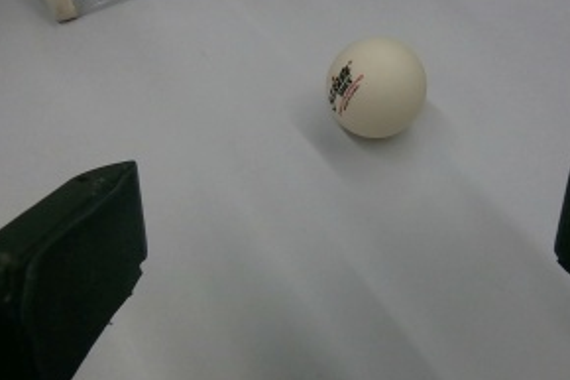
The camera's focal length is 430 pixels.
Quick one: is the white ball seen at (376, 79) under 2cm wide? no
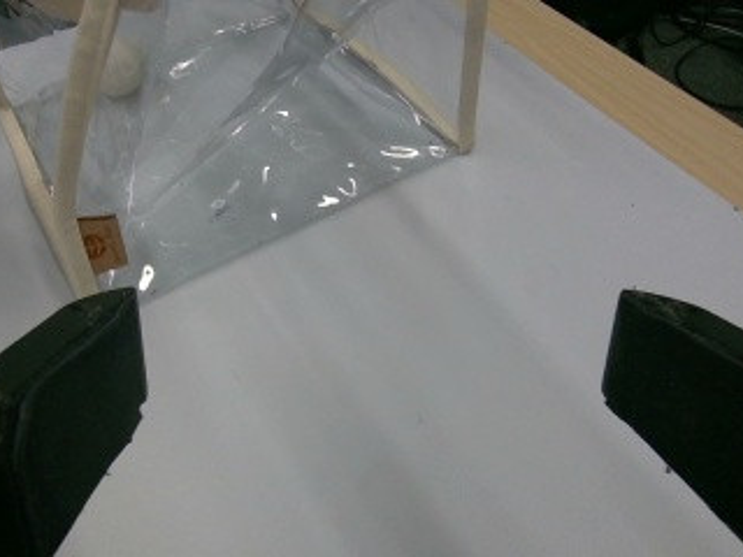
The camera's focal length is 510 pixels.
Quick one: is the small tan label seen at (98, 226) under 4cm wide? yes
